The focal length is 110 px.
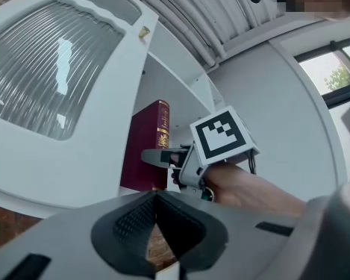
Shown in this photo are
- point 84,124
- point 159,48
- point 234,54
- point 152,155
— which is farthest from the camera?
point 234,54

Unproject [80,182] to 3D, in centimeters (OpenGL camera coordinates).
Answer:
(-8.5, -4.1, -7.9)

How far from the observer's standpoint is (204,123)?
15.7 centimetres

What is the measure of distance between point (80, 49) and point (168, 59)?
1.748ft

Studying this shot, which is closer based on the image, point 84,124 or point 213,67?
point 84,124

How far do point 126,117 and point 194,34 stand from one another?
62.77 inches

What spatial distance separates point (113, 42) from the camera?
13.9cm

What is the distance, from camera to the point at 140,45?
7.26 inches

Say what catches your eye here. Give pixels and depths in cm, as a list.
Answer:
- book (152, 143): 24.3 cm

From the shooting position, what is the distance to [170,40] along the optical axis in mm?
427

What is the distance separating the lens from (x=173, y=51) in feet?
1.596

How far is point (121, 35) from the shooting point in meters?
0.154

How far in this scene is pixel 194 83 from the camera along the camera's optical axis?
64.2 centimetres

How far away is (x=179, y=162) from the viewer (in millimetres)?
179

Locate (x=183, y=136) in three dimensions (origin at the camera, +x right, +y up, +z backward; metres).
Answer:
(0.042, 0.015, -0.581)

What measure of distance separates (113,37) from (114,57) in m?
0.063

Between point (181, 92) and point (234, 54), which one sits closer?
point (181, 92)

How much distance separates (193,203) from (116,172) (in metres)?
0.082
